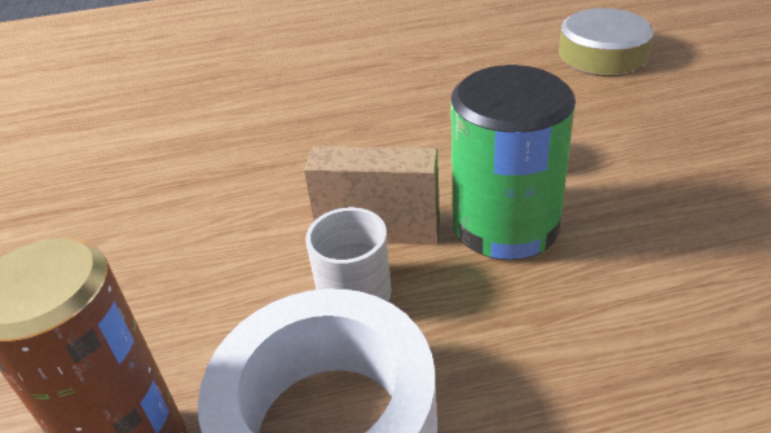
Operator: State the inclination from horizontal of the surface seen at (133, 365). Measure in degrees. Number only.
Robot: 90
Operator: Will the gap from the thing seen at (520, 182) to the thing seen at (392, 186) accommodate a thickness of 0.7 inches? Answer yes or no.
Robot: no
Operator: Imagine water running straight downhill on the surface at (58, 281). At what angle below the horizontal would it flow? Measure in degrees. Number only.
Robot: 0
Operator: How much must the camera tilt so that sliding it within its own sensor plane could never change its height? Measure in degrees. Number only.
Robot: 49
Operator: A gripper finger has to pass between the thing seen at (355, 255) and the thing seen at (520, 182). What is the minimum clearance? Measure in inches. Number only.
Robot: 2.2
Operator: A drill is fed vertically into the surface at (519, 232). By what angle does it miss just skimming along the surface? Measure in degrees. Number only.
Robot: 0
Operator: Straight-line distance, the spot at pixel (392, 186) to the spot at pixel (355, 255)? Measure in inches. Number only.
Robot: 2.1
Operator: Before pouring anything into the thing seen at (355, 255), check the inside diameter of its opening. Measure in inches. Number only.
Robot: 1.7
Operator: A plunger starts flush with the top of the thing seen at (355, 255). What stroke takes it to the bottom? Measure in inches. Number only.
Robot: 1.8
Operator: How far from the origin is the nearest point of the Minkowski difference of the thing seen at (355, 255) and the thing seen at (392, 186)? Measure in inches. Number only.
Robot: 0.8
